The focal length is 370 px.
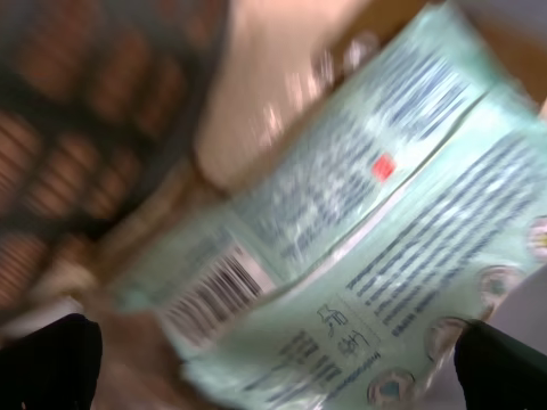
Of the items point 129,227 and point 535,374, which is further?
point 129,227

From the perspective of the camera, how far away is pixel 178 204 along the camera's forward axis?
11.5 cm

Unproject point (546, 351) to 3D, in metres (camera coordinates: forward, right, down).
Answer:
(0.136, 0.101, 0.054)

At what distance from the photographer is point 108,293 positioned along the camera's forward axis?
121 mm

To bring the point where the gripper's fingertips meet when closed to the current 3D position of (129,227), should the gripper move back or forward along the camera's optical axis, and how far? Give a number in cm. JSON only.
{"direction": "forward", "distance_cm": 3.1}

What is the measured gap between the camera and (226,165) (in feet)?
0.362

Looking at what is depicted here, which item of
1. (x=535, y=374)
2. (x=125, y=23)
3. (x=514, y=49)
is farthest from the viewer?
(x=514, y=49)

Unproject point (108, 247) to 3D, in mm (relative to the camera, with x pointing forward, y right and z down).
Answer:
(129, -58, 15)

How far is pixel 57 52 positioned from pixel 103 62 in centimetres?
1.4

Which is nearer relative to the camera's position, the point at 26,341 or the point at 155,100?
the point at 26,341

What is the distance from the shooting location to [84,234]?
0.135 meters

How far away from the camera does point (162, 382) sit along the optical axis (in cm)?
11.7

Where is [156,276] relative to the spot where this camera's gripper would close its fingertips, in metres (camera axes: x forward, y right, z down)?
(0.016, -0.034, -0.013)

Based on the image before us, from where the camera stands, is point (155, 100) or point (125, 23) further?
point (155, 100)

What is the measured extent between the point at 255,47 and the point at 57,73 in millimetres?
57

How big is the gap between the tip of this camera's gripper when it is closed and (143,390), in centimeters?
5.6

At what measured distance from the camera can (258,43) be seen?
11.8 cm

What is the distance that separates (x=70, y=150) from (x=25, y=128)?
0.054ft

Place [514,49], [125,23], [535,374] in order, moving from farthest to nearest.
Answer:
[514,49]
[125,23]
[535,374]

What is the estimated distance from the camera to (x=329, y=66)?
4.40 inches

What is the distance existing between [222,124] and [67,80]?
4.3cm

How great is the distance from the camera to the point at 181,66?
131 mm

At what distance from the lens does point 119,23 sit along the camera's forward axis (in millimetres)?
101

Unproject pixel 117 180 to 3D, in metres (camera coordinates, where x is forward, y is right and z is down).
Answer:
(0.135, -0.057, -0.009)

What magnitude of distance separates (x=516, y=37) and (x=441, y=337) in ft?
0.342

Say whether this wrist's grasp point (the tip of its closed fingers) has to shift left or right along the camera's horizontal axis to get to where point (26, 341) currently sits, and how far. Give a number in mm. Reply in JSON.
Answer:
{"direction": "left", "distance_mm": 49}

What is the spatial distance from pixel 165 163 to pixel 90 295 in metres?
0.054
